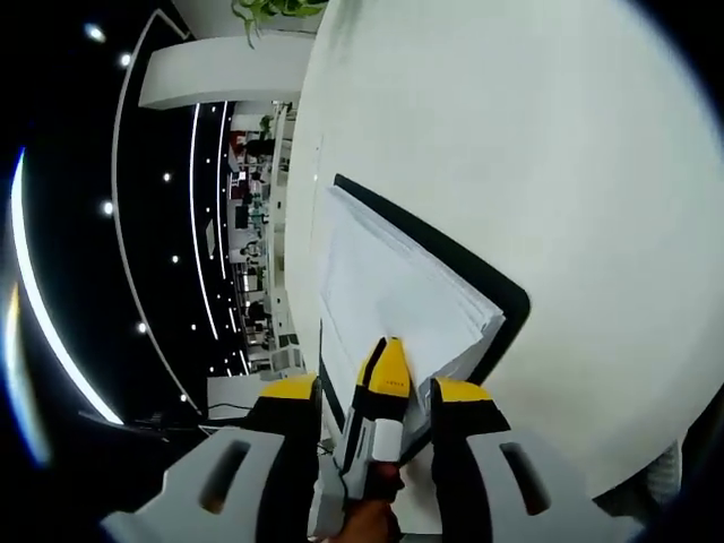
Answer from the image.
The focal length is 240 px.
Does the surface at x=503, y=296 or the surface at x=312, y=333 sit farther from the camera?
the surface at x=312, y=333
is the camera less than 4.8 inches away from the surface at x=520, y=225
yes
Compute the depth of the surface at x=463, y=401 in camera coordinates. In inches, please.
3.2 inches
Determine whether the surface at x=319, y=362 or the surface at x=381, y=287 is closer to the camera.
the surface at x=381, y=287
